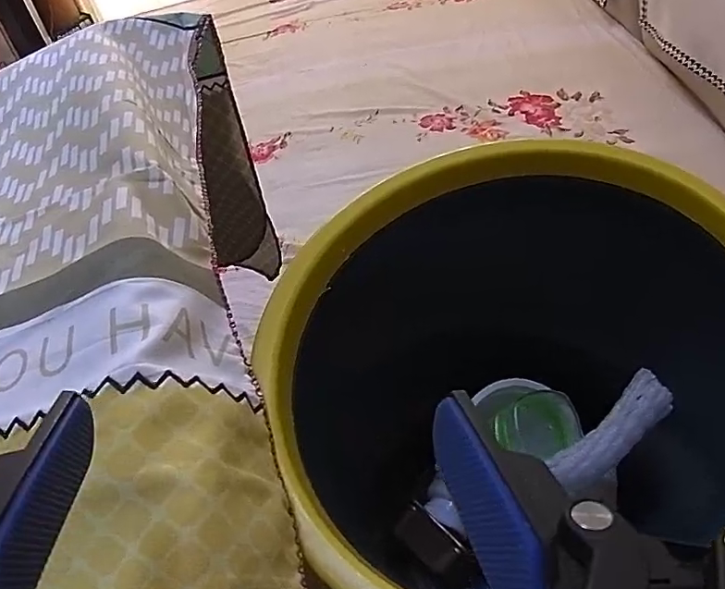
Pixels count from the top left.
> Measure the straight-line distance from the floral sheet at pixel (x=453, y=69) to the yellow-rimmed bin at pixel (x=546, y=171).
110.2 cm.
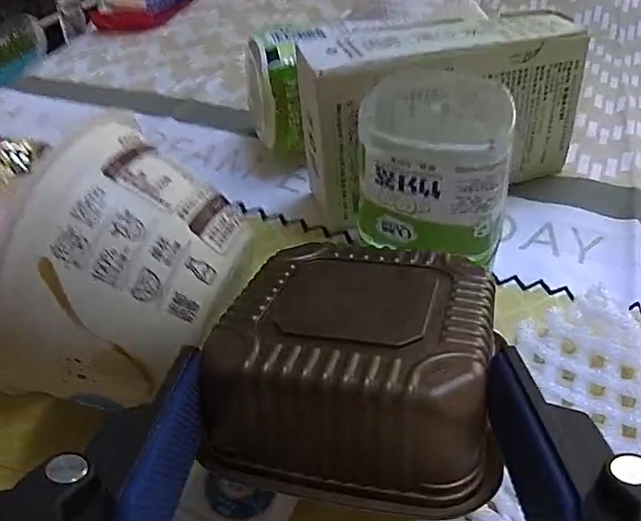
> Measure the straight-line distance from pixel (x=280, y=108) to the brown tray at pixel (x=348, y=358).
15.6 cm.
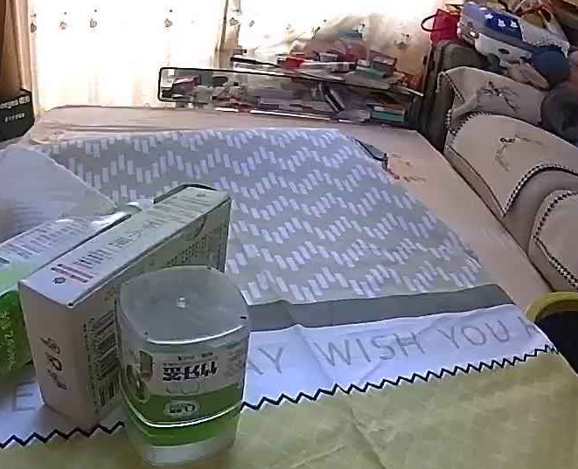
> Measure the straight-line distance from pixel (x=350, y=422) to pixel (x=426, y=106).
256.1 cm.
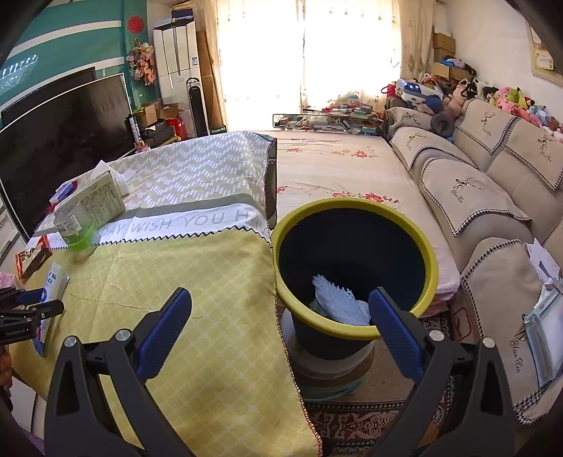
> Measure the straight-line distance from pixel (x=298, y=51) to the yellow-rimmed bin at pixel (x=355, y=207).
261.0 cm.
